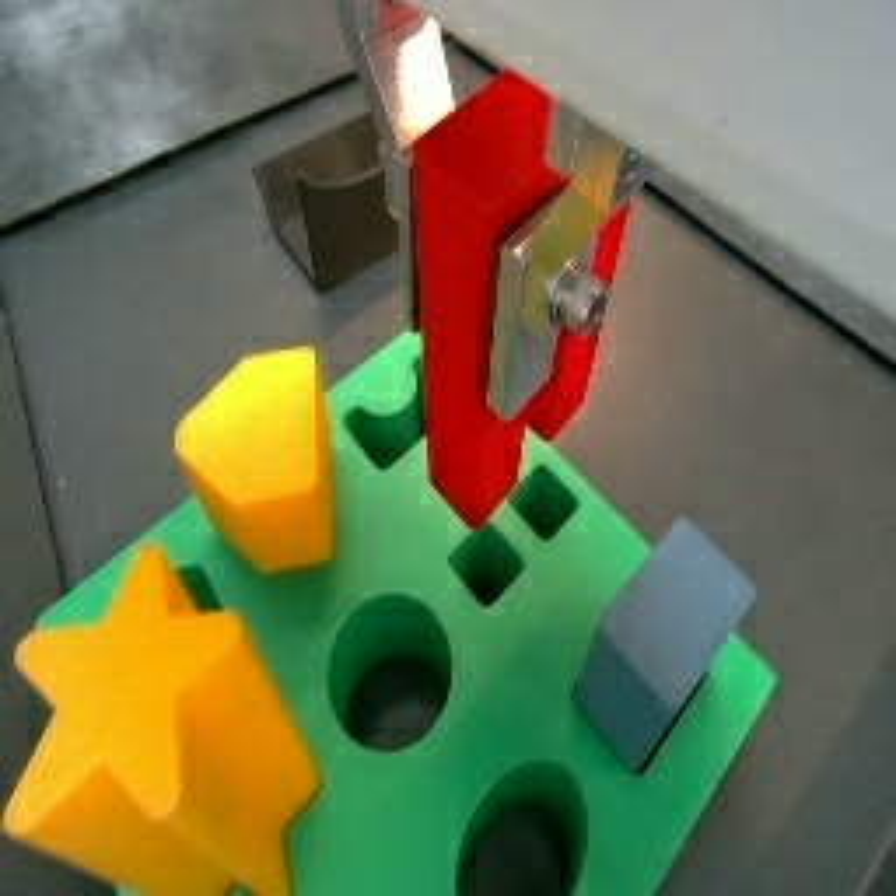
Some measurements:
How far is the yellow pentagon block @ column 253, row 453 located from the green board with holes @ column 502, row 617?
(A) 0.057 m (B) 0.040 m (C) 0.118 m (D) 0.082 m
C
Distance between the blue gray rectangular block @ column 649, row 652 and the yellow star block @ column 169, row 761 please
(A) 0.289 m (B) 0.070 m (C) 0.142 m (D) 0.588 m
C
